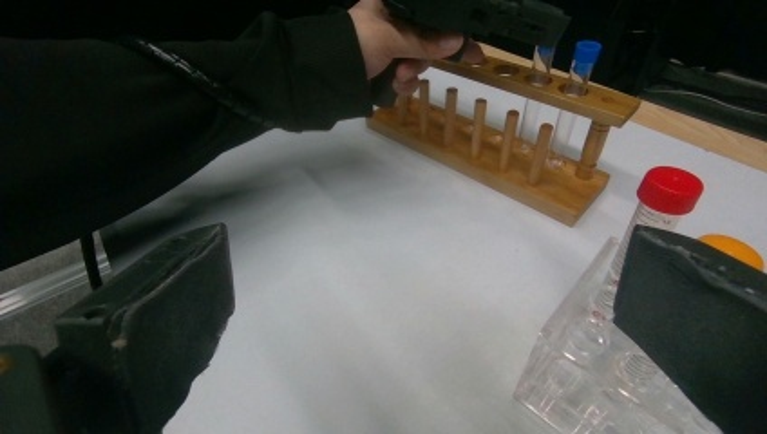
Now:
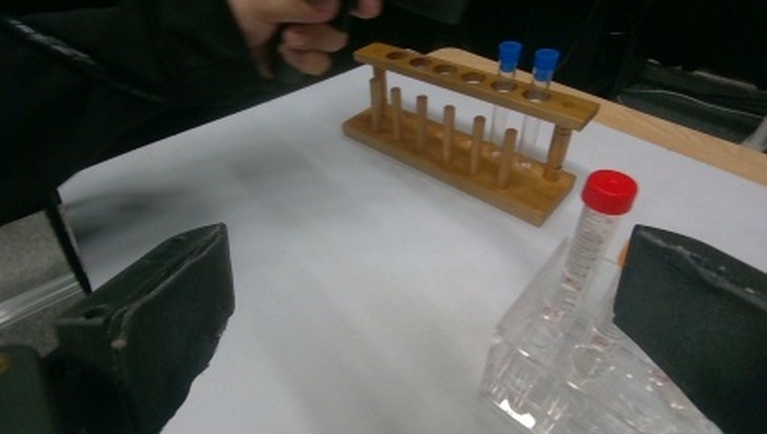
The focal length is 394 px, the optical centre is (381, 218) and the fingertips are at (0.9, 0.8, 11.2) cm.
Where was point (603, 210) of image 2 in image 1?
[663, 209]
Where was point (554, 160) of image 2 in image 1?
[589, 157]
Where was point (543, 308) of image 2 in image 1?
[590, 311]
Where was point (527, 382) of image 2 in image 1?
[565, 387]
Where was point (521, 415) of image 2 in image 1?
[556, 419]
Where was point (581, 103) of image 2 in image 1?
[621, 99]
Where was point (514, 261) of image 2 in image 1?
[546, 261]
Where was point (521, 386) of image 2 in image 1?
[559, 390]
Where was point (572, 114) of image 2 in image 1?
[612, 110]
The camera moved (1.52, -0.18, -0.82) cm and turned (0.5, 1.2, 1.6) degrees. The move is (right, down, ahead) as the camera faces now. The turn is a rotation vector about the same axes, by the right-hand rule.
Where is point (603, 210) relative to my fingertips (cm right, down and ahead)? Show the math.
In image 1: (663, 209)
Lens distortion: small
Without the rotation = (663, 209) rotated by (-0.5, -1.2, -1.6) degrees = (650, 205)
Shift in x = 650 - 603 = 47 px
Pixels from centre = 650 - 381 = 269 px
Depth = (focal length * move right - pixels from centre * move ahead) / shift = (394 * 1.52 - 269 * (-0.82)) / 47 = (598.88 - (-220.58)) / 47 = 819.46 / 47 = 17.4 cm
Right of the camera = (x - centre x) * depth / focal length = (603 - 381) * 17.4 / 394 = 9.8 cm
Down from the camera = (y - centre y) * depth / focal length = (210 - 218) * 17.4 / 394 = -0.4 cm
From the fingertips = (right, down, depth) - fingertips = (9.8, -0.4, 17.4) - (0.9, 0.8, 11.2) = (8.9, -1.2, 6.2) cm
If I closed now, would that point be between the fingertips? no
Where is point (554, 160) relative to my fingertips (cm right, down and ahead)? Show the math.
In image 1: (589, 157)
Lens distortion: small
Without the rotation = (589, 157) rotated by (-0.5, -1.2, -1.6) degrees = (577, 156)
Shift in x = 577 - 554 = 23 px
Pixels from centre = 577 - 381 = 196 px
Depth = (focal length * move right - pixels from centre * move ahead) / shift = (394 * 1.52 - 196 * (-0.82)) / 23 = (598.88 - (-160.72)) / 23 = 759.6 / 23 = 33.0 cm
Right of the camera = (x - centre x) * depth / focal length = (554 - 381) * 33.0 / 394 = 14.5 cm
Down from the camera = (y - centre y) * depth / focal length = (160 - 218) * 33.0 / 394 = -4.9 cm
From the fingertips = (right, down, depth) - fingertips = (14.5, -4.9, 33.0) - (0.9, 0.8, 11.2) = (13.6, -5.7, 21.8) cm
If I closed now, would that point be between the fingertips? no
